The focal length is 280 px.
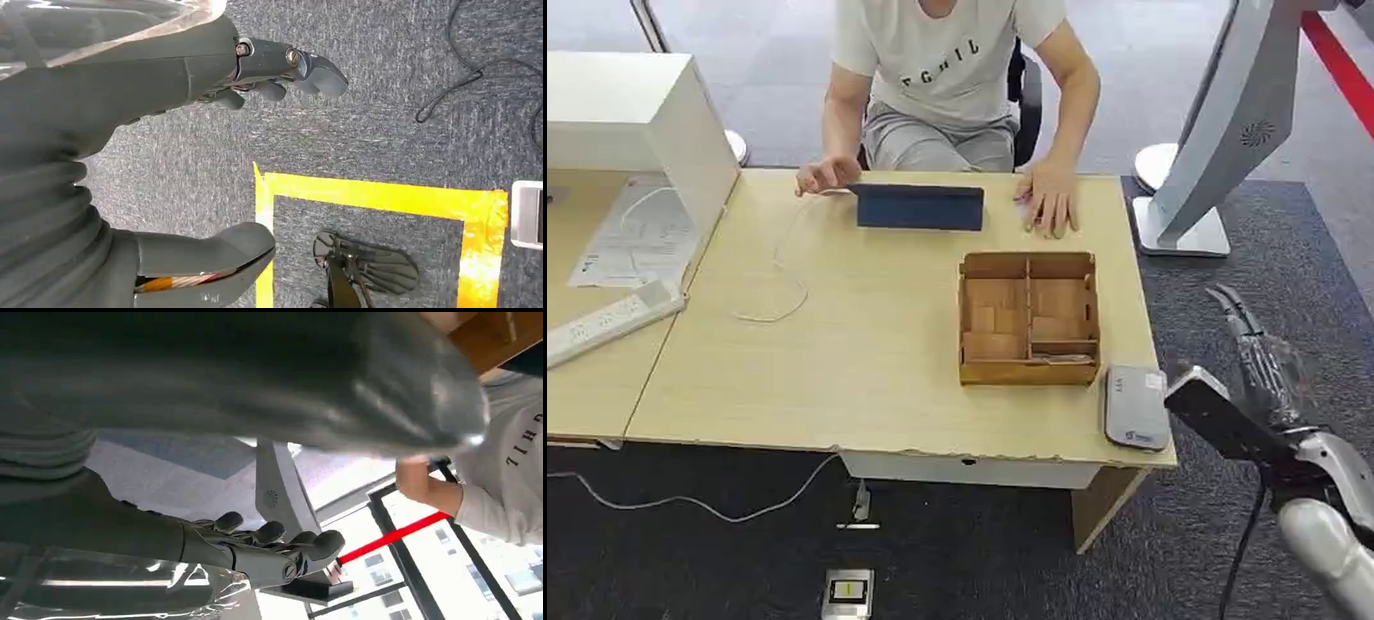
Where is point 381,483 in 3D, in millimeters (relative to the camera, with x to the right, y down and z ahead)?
(1253, 178, 3152)

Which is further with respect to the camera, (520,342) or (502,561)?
(502,561)

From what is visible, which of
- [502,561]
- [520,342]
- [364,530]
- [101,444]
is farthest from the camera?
[364,530]

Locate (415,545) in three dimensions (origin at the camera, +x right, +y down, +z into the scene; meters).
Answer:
(1.602, 0.870, 3.080)

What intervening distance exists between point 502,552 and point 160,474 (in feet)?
10.369

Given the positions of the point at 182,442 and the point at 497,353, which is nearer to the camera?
the point at 497,353

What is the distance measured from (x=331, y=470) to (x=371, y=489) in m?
0.927

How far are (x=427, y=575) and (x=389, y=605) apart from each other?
547 millimetres

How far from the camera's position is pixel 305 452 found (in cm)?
209.5

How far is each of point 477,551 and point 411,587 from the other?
753 mm

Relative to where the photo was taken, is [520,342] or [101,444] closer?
[520,342]

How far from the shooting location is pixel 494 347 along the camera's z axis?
26.6 centimetres

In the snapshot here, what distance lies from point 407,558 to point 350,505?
83.6 centimetres

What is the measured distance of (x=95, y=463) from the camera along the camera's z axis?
1.601 meters

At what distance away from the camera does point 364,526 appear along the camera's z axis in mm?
3482

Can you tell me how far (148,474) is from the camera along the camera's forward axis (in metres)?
1.860

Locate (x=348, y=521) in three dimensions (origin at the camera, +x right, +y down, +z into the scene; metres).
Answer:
(0.987, 0.694, 3.599)

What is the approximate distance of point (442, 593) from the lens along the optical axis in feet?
9.278

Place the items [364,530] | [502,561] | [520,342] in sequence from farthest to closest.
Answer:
1. [364,530]
2. [502,561]
3. [520,342]

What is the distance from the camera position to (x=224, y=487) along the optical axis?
231.3 cm

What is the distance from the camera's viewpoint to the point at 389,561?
3225 millimetres

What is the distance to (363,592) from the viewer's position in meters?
3.291

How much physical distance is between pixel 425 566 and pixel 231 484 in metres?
2.293
